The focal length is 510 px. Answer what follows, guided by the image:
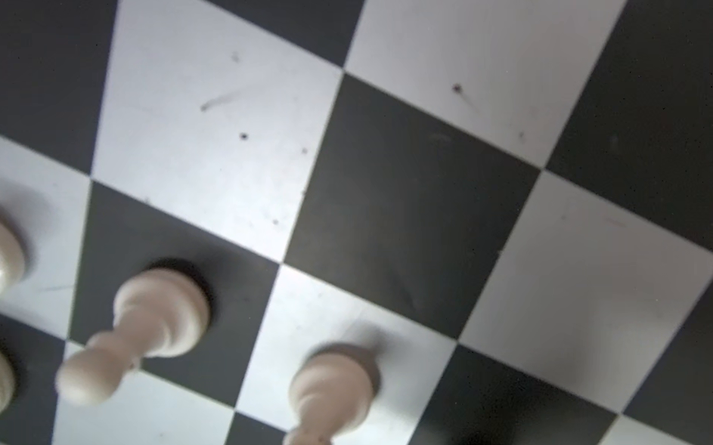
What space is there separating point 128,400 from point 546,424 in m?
0.087

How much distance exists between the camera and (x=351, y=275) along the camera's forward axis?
9.6 cm

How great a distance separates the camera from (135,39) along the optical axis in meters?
0.092

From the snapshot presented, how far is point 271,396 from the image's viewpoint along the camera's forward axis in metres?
0.111

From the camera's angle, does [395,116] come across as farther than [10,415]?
No

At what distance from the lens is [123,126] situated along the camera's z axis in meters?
0.098

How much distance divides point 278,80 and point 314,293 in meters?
0.036

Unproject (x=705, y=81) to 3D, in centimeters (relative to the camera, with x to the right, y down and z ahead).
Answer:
(5.3, -2.0, 6.8)

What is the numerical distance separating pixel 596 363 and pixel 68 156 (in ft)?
0.332

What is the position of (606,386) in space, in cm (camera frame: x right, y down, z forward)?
(4.8, 3.0, 9.0)

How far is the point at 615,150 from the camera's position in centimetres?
7.5

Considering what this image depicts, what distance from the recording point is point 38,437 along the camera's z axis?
0.133m

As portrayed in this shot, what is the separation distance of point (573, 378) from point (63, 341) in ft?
0.336

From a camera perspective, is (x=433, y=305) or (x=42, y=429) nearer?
(x=433, y=305)

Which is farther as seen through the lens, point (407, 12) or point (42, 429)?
point (42, 429)

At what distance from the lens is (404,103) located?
0.083 metres

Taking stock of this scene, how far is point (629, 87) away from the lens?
7.1cm

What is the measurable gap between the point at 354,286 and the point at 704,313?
64 mm

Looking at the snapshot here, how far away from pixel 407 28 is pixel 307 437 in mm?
64

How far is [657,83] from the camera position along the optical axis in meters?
0.070

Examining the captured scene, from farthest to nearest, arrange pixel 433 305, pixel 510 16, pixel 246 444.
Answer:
pixel 246 444 > pixel 433 305 > pixel 510 16

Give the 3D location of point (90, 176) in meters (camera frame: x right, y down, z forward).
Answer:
(-0.045, -0.008, 0.103)

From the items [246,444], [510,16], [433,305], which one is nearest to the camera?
[510,16]
